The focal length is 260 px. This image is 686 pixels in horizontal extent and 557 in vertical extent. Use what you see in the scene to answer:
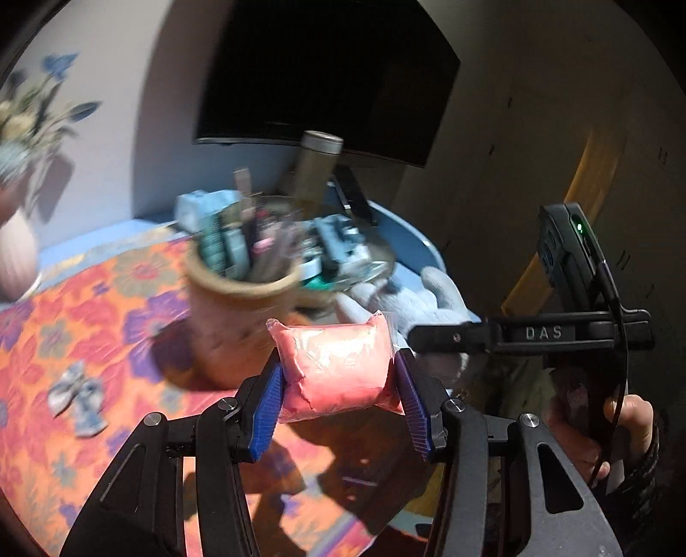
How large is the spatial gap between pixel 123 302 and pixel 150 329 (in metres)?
0.062

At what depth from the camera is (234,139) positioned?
0.375 m

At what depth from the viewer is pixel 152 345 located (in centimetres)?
21.8

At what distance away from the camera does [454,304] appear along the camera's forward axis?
0.189m

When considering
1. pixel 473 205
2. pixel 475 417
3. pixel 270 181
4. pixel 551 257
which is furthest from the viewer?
pixel 473 205

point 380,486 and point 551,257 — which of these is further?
point 380,486

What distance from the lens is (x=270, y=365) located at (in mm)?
100

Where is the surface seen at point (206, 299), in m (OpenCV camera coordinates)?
(-0.090, 0.009, 0.161)

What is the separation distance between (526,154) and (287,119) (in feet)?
7.692

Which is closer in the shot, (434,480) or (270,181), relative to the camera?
(434,480)

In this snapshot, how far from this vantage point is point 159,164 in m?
0.371

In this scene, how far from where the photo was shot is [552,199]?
167.8 centimetres

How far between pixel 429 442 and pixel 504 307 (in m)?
2.672

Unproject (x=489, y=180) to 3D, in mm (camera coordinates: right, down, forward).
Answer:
(1391, -990, 2033)

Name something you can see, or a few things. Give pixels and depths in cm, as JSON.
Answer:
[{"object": "tan pen cup", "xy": [240, 299], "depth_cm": 16.1}]

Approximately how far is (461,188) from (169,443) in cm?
239.7

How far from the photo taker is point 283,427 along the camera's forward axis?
205mm

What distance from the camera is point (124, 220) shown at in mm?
371
